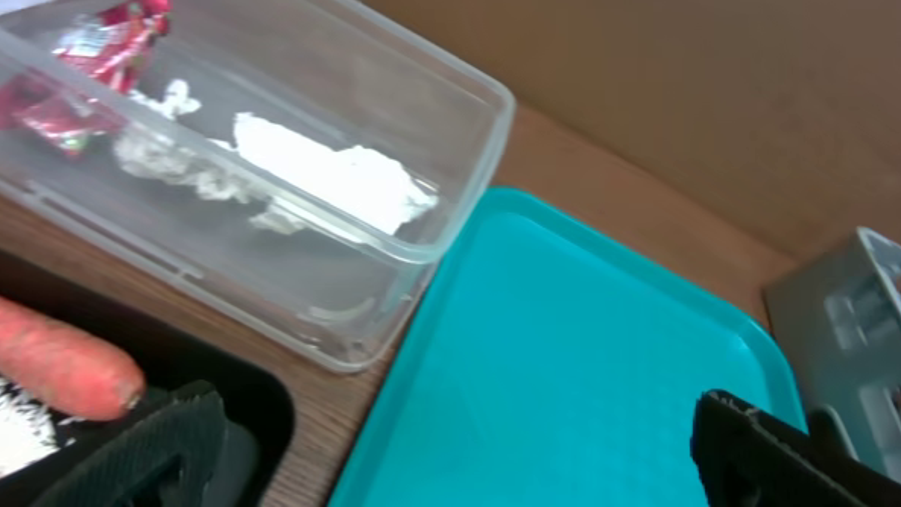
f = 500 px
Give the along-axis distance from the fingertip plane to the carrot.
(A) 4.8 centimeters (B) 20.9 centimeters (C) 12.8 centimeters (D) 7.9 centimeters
D
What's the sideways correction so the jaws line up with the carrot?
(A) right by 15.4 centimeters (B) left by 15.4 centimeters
B
